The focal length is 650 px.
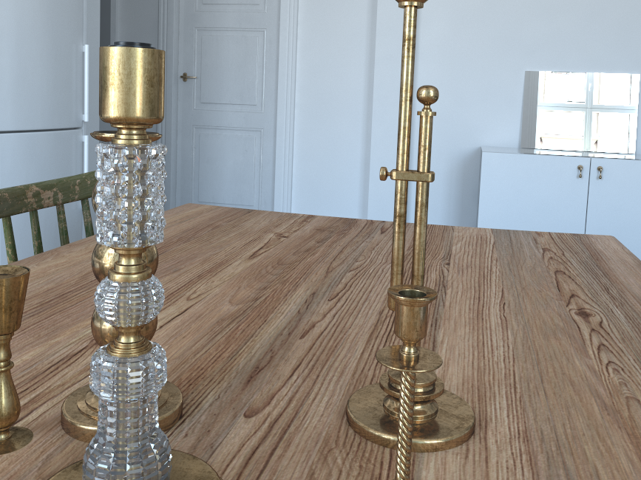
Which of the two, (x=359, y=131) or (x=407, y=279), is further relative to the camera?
(x=359, y=131)

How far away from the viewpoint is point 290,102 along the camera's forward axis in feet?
14.8

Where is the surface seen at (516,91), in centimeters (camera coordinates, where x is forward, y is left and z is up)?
(418, -129, 97)

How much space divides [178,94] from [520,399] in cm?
447

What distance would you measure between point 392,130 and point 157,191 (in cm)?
392

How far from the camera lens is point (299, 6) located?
4.37 meters

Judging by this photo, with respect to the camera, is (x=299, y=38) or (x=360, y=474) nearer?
(x=360, y=474)

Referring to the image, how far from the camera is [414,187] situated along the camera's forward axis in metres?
4.45

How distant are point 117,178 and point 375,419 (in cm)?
32

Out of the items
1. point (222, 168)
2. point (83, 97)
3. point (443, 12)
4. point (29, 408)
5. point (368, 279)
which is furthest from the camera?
point (222, 168)

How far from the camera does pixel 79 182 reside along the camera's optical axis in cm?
132

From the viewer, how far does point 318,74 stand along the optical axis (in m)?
4.44

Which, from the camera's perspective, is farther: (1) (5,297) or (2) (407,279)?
(2) (407,279)

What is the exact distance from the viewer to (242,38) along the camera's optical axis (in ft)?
15.0

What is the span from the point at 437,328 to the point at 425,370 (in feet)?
1.41

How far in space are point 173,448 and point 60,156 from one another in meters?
2.66

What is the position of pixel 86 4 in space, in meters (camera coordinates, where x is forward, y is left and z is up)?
(3.12, 1.16, 1.16)

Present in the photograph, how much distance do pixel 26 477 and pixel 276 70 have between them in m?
4.29

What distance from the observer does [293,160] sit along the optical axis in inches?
181

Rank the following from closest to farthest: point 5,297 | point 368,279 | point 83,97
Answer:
point 5,297 → point 368,279 → point 83,97

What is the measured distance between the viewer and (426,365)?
415 millimetres

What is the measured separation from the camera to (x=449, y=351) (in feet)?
2.49

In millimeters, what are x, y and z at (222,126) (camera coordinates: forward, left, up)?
(4729, 717, 833)
